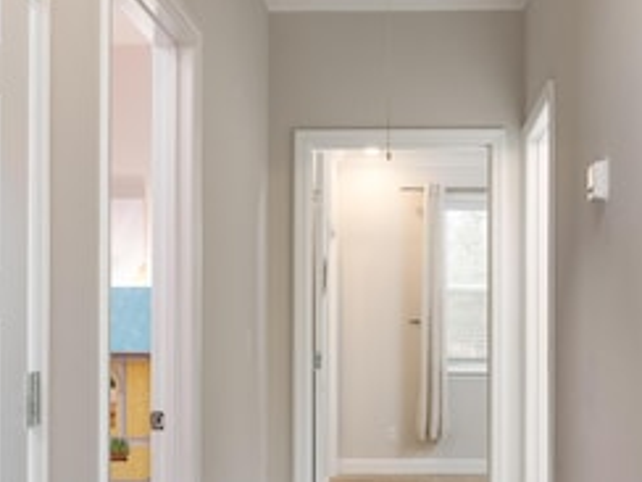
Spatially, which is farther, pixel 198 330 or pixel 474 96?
pixel 474 96

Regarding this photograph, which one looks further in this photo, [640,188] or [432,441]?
[432,441]

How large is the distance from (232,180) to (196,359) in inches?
35.8

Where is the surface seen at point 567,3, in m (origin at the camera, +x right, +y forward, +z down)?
(0.83, 3.01, -0.78)

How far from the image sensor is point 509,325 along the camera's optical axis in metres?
3.83

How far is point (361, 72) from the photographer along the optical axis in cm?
415

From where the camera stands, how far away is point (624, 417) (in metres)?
2.06

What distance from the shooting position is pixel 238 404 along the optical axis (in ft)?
11.0

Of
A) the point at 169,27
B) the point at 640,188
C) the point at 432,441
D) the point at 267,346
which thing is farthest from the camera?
the point at 432,441

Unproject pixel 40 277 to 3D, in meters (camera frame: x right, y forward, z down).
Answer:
(-0.50, 1.64, 0.07)

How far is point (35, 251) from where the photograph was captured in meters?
1.63

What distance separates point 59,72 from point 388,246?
6077mm

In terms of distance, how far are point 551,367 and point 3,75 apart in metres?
2.37

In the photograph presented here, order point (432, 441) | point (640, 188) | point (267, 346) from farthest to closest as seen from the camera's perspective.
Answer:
1. point (432, 441)
2. point (267, 346)
3. point (640, 188)

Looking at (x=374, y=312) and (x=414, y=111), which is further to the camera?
(x=374, y=312)

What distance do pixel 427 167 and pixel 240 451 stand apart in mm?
4684

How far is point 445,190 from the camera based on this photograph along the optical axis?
769 centimetres

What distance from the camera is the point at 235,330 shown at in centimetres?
336

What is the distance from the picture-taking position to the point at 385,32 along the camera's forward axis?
4177 millimetres

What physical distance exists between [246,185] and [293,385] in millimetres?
962

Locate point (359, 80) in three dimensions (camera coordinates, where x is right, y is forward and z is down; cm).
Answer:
(19, 414, -72)

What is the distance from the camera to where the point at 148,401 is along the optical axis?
9.03ft

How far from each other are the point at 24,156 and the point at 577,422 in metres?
1.85
